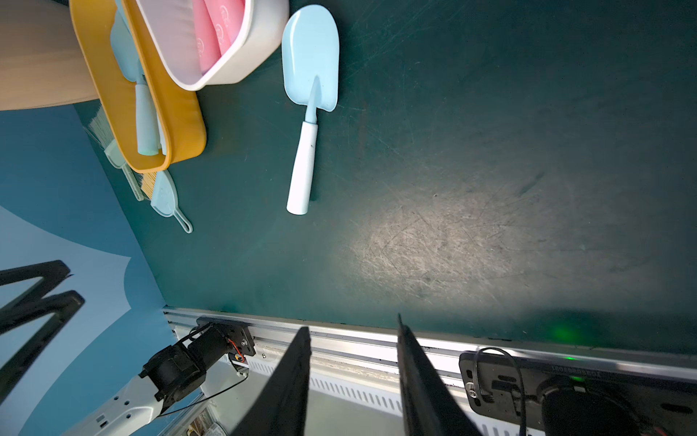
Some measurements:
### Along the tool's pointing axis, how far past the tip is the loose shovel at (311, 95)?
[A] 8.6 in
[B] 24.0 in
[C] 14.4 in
[A]

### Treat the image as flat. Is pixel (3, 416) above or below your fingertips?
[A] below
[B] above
[A]

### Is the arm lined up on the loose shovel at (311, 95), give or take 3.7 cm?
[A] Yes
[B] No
[B]

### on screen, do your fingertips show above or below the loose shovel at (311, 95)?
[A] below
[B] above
[A]

